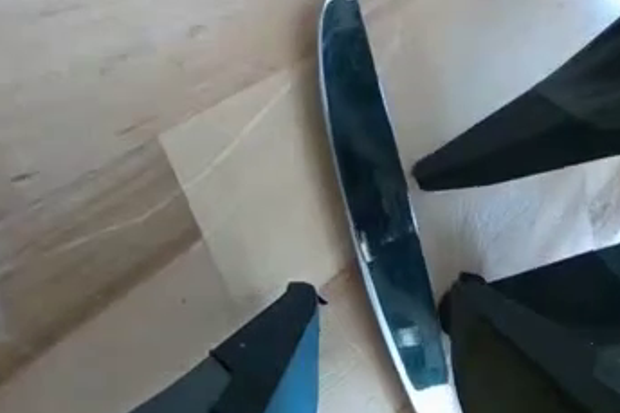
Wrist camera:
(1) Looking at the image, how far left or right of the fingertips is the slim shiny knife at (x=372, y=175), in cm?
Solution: Left: 0.3 centimeters
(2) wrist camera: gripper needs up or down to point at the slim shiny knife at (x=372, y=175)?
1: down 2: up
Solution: 2
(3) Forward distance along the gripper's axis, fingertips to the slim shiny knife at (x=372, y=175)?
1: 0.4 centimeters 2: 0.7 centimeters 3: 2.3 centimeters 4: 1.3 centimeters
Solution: 3
